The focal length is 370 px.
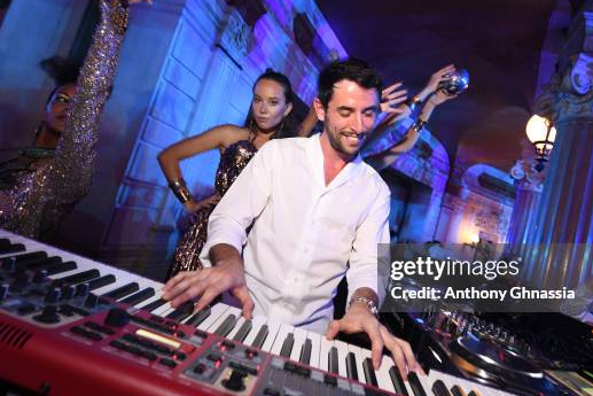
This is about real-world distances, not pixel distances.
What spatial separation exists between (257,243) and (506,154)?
15374mm

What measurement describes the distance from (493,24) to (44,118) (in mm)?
7855

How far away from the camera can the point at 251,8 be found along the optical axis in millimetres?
5273

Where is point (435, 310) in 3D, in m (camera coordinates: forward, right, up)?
(2.19, 0.84, -0.68)

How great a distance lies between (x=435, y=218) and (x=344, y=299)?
12729 mm

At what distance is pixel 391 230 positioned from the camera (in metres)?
15.0

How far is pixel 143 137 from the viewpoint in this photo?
4.20 m

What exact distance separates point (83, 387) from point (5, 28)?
465 centimetres

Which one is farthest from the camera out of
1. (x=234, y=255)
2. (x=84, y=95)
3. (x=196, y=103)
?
(x=196, y=103)

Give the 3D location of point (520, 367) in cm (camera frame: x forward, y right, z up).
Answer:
(138, 86, -65)

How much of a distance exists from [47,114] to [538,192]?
10.6 meters

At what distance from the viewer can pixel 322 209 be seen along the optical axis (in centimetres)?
166

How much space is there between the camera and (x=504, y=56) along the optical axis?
8206mm

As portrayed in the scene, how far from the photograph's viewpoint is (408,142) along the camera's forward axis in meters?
2.78

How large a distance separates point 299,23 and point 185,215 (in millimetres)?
4118

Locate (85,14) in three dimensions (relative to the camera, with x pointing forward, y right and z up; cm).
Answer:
(387, -212, 185)

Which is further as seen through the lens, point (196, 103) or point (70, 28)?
point (196, 103)

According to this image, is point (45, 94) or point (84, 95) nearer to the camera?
point (84, 95)

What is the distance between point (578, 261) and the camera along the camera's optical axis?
3.99 m

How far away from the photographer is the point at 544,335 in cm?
258

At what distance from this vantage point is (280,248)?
1.66m

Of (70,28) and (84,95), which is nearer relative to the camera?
(84,95)

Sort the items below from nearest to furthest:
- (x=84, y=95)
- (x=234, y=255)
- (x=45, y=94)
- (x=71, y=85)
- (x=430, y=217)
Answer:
(x=234, y=255), (x=84, y=95), (x=71, y=85), (x=45, y=94), (x=430, y=217)
